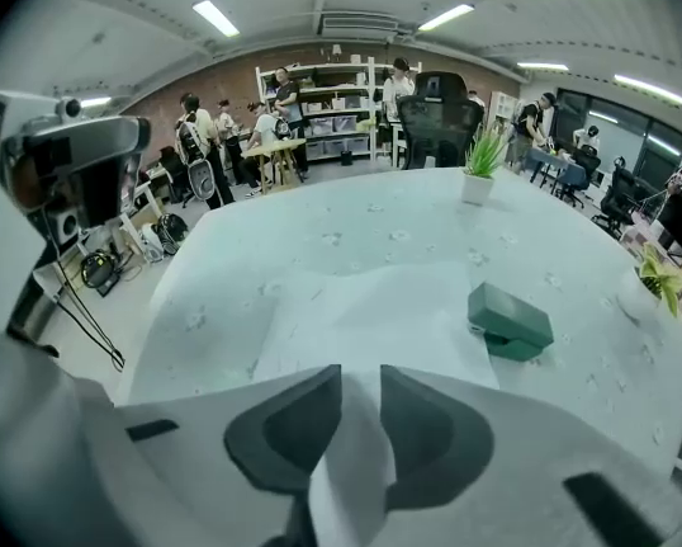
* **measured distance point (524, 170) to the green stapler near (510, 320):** 4.01m
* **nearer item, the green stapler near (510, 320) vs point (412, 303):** the green stapler near (510, 320)
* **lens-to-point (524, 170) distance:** 2.11m
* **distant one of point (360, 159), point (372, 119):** point (360, 159)
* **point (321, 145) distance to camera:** 3.41m
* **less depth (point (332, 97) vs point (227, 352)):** point (227, 352)
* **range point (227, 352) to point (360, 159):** 4.50m
